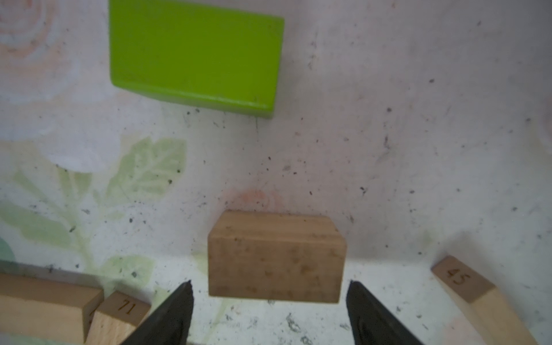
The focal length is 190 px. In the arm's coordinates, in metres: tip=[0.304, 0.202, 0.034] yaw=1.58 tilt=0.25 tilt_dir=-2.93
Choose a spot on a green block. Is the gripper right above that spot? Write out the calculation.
Green block: pixel (194, 57)
Going straight down, the gripper lands at: (268, 292)
Offset right in the image ≈ -0.025 m
Offset up in the image ≈ 0.095 m
Image right, in the arm's axes = (cos(yaw), sin(yaw)) = (cos(1.58), sin(1.58)) = (-0.009, 1.000)
Image up, in the arm's axes = (-sin(yaw), cos(yaw)) = (-1.000, -0.009)
Move = offset right * image right + offset up * image up = -0.025 * (-0.009, 1.000) + 0.095 * (-1.000, -0.009) = (-0.095, -0.026) m
Goal = tip + move = (0.304, 0.202) + (-0.095, -0.026) = (0.209, 0.176) m
Length of the move = sqrt((-0.095)^2 + (-0.026)^2) = 0.098 m
Lined up (within 0.02 m)? 0.098 >= 0.02, so no
